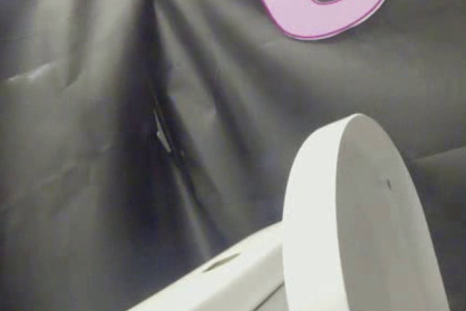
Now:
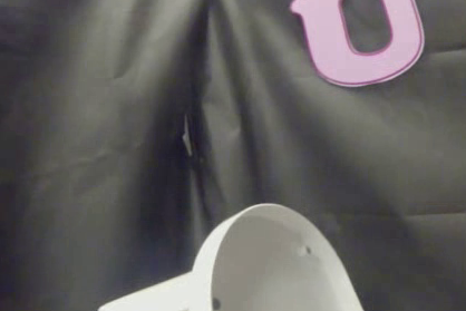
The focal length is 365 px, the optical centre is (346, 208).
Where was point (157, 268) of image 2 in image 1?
[158, 274]
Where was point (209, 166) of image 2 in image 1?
[191, 156]
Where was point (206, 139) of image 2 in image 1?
[182, 129]
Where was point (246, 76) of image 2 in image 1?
[208, 54]
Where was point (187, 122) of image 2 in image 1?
[158, 117]
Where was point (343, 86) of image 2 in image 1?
[315, 39]
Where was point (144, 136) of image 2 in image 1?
[112, 136]
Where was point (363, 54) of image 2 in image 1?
[328, 2]
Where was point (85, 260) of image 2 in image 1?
[81, 284]
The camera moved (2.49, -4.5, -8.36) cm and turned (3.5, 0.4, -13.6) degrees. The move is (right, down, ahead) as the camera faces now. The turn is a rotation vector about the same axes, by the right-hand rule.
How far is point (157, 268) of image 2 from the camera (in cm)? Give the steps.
Match in image 1: (158, 274)
Lens distortion: too large to triangulate
Depth ~ 65.6 cm
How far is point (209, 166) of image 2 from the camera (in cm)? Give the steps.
Match in image 1: (191, 156)
Lens distortion: too large to triangulate
Depth ~ 77.2 cm
